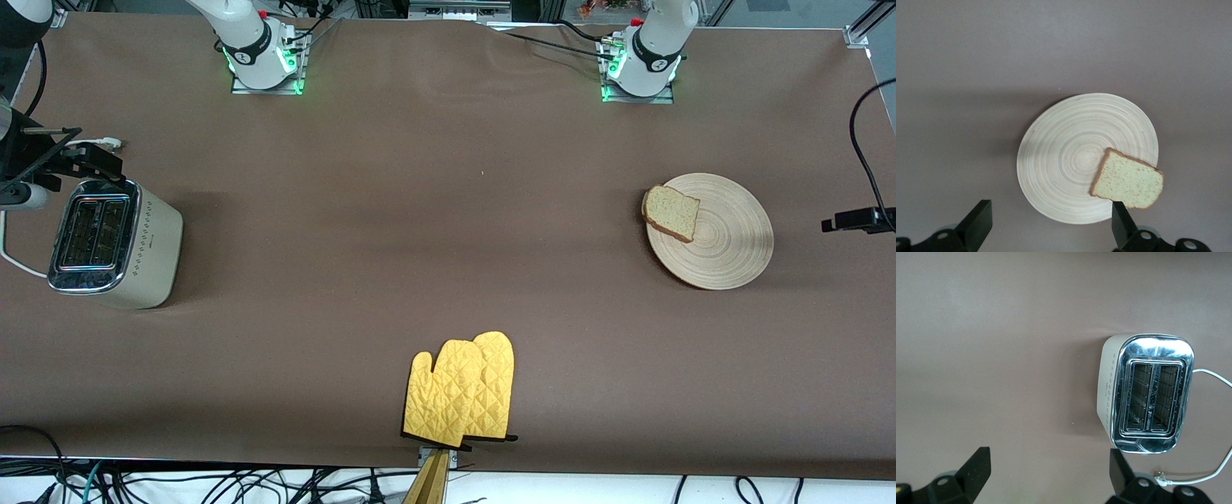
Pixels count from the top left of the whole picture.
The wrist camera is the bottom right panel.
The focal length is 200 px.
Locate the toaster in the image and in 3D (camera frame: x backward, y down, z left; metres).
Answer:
(1148, 394), at (-0.408, 0.032, -0.167)

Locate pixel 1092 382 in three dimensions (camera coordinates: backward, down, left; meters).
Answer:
(-0.576, 0.012, -0.077)

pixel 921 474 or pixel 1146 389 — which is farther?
pixel 921 474

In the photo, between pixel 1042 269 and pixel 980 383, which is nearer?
pixel 1042 269

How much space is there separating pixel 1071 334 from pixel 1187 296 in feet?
1.069

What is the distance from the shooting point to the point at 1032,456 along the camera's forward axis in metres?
0.614

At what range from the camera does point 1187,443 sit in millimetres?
620

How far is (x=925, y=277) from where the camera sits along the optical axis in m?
0.512

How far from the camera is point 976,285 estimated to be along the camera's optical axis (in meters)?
0.518

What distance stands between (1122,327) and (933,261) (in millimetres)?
514

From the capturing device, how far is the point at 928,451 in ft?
1.969

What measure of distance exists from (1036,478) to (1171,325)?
0.599 metres

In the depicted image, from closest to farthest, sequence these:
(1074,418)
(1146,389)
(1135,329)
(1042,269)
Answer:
(1146,389)
(1042,269)
(1135,329)
(1074,418)

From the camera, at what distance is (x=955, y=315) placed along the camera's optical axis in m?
0.530

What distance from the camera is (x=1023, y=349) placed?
0.552 meters

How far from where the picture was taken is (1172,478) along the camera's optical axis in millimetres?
642

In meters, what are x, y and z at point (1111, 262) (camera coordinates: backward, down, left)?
(-0.518, -0.298, -0.118)

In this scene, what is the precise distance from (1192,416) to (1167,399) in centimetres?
25.6
